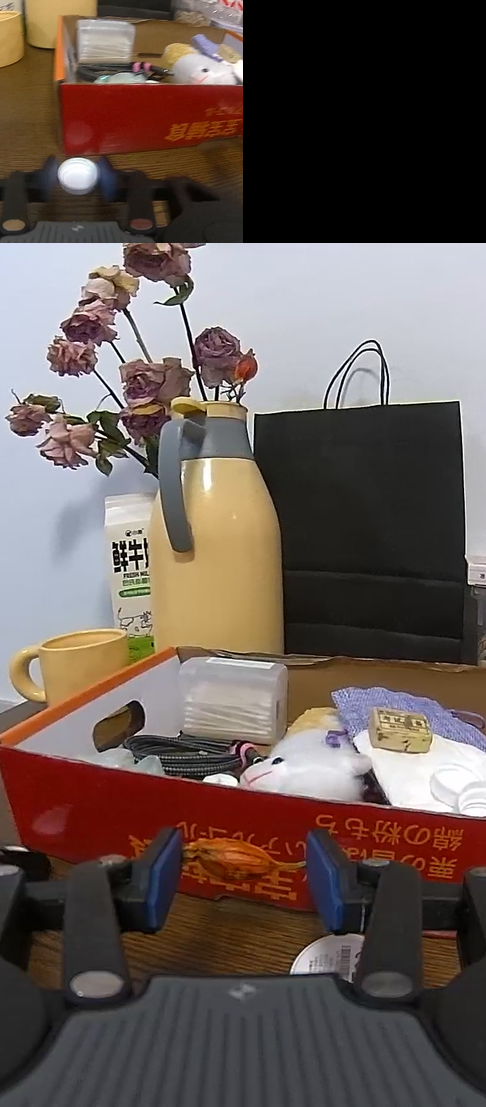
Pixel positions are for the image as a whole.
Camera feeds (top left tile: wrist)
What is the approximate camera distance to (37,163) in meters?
0.17

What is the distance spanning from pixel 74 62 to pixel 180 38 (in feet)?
0.64

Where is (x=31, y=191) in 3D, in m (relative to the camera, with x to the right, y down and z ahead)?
(-0.041, 0.034, 0.092)

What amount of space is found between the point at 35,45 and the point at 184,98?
314mm

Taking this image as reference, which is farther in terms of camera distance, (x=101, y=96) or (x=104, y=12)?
(x=104, y=12)

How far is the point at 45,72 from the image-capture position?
0.29 metres

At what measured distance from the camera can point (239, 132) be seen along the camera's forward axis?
0.695ft

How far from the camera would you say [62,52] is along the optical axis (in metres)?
0.17

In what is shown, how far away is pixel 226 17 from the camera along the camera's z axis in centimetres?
56.4

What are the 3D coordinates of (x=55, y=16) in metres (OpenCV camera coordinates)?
(-0.105, -0.178, 0.324)

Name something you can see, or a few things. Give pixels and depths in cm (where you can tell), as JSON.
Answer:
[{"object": "white bottle cap", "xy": [77, 175]}, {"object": "red box", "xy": [138, 114], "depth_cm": 15.8}]

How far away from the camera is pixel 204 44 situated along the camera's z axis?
249mm

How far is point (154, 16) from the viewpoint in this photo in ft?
1.58

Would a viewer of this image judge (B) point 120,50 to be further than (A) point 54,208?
Yes

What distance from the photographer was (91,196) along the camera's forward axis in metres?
0.15

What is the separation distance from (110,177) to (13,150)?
0.11m

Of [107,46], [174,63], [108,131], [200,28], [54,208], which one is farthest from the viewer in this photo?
[200,28]

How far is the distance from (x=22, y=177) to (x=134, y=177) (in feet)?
0.17
